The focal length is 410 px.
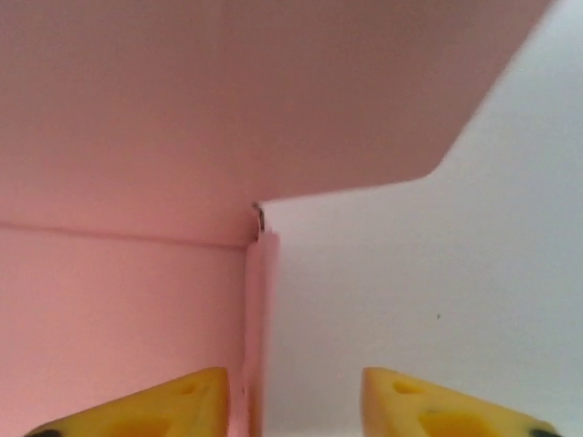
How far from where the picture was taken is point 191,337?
12.6 cm

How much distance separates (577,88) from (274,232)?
0.114 m

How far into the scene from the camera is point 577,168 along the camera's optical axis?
5.25 inches

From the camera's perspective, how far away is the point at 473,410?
70 mm

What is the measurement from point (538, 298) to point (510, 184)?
3.8 cm

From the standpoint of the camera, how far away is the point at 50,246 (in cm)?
13.0

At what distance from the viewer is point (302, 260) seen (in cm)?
12.9

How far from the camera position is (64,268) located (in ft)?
0.423

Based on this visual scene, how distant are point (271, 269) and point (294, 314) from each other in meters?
0.016

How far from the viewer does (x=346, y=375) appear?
12.4cm

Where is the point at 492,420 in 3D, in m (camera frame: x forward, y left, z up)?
(0.066, -0.033, -0.034)

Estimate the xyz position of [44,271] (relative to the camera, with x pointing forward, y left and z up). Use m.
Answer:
(0.129, 0.078, -0.017)

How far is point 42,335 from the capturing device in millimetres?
126

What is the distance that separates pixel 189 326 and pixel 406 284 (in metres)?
0.069

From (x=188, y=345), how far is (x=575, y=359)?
12.1cm

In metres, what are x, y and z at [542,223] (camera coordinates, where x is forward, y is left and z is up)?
(0.131, -0.082, -0.002)

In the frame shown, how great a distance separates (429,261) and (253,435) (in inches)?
2.99

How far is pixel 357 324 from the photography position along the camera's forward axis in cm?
12.7
